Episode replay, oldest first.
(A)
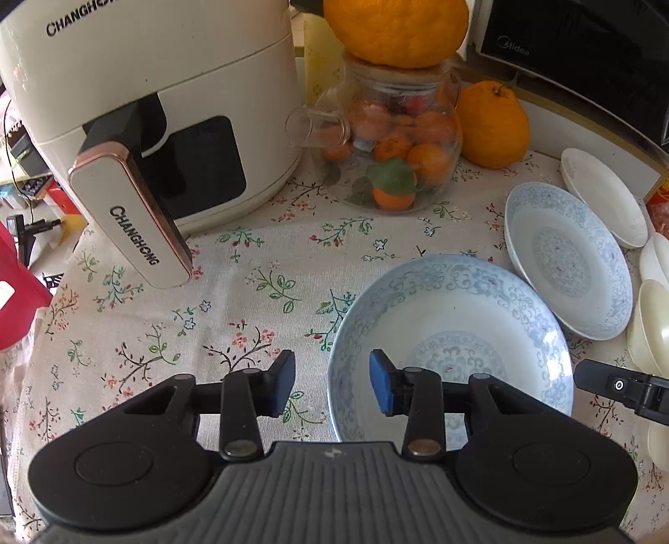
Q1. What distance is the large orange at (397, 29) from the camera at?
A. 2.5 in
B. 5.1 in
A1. B

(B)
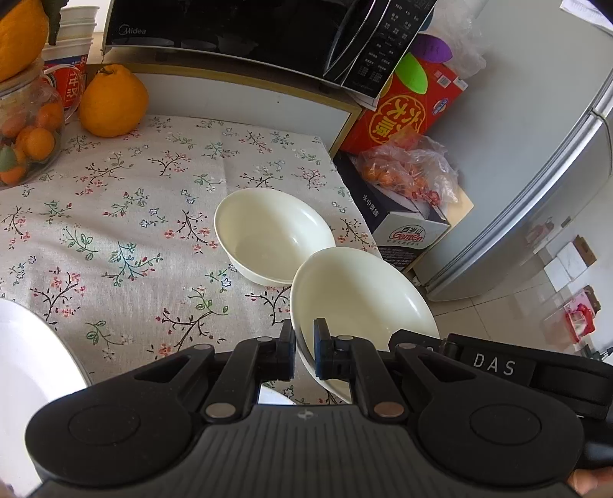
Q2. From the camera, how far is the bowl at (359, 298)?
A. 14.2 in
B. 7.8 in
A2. B

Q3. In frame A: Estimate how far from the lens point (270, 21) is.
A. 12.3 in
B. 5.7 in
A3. B

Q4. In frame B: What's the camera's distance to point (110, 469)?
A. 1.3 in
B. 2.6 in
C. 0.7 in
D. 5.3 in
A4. A

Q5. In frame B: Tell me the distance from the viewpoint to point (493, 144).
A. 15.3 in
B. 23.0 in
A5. B

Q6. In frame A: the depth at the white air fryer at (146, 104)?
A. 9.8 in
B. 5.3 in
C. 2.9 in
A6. B

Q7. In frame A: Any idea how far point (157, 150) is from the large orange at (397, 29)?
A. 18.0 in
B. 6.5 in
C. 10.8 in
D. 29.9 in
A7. B

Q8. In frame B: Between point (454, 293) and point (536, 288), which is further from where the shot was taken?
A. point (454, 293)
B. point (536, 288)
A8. B

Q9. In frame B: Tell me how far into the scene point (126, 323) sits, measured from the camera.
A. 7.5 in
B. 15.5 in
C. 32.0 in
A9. A

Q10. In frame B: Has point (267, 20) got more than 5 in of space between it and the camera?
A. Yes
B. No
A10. A

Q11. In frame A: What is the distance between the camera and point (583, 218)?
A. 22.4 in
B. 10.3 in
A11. B

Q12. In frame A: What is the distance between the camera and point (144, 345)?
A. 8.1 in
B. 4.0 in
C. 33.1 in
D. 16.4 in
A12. A

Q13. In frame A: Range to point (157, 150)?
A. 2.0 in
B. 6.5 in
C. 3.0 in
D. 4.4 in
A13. B

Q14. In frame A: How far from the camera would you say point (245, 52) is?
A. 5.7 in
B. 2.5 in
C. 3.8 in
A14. A

